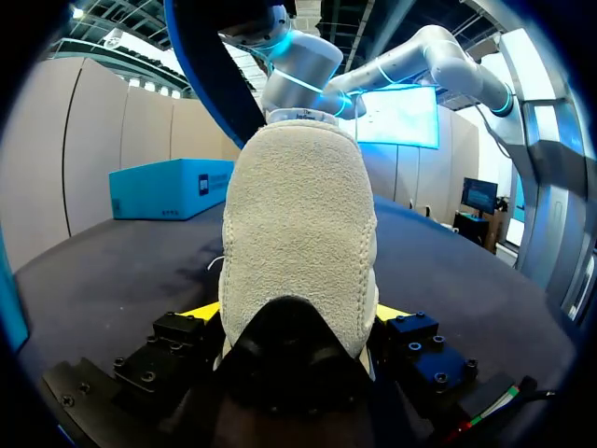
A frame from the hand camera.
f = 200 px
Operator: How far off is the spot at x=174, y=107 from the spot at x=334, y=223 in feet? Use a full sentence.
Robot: Measured in 3D, the distance from the spot at x=334, y=223 to the spot at x=174, y=107 is 9 ft.
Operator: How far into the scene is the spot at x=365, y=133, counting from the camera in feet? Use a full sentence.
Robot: Relative to the camera, the spot at x=365, y=133 sits at a depth of 6 ft.
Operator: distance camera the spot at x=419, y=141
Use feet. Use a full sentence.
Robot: The z-distance from the camera to the spot at x=419, y=141 is 5 ft.
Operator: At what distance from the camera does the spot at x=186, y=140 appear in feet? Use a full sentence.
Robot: The spot at x=186, y=140 lies at roughly 7 ft from the camera.
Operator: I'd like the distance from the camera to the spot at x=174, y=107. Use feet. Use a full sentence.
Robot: The depth at the spot at x=174, y=107 is 6 ft.
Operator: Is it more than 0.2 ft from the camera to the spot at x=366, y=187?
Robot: yes
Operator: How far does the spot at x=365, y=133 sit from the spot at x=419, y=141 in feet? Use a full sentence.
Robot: A string stretched from the spot at x=419, y=141 to the spot at x=365, y=133 would measure 2 ft.
